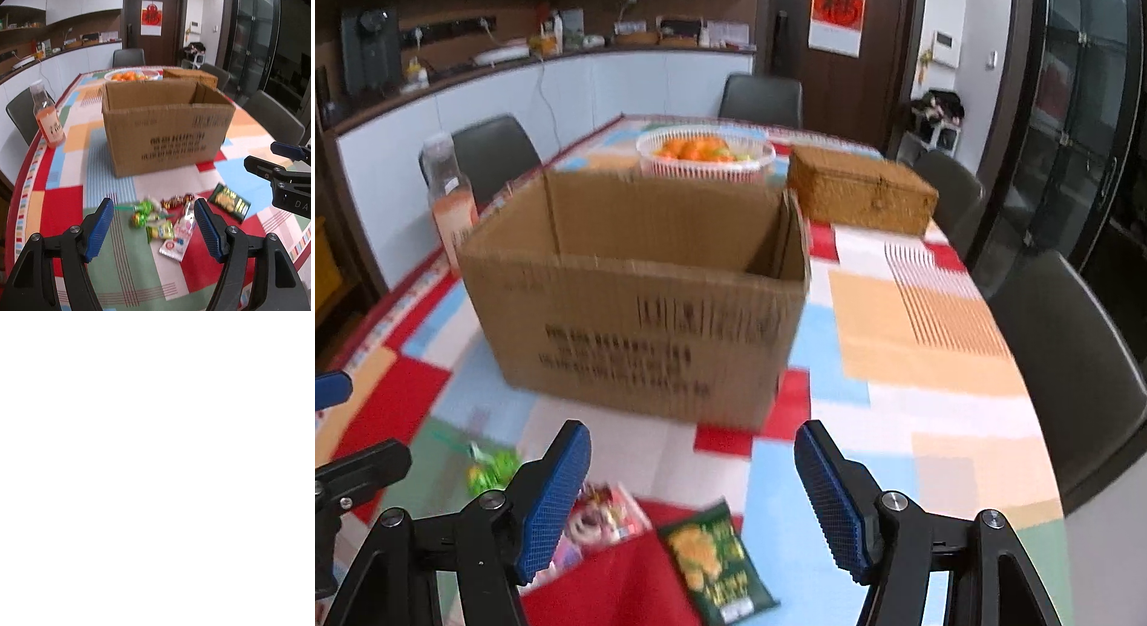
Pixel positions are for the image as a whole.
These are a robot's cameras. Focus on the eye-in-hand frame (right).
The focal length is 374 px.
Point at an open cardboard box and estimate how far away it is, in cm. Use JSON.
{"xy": [638, 299], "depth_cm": 21.1}
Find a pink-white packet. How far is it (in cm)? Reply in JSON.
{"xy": [604, 515], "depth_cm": 22.7}
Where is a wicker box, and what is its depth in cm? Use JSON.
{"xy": [863, 188], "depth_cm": 52.2}
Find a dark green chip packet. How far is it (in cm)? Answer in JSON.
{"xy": [716, 559], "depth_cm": 21.0}
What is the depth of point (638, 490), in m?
0.256
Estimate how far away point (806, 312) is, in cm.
40.7
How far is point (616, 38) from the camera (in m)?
1.641
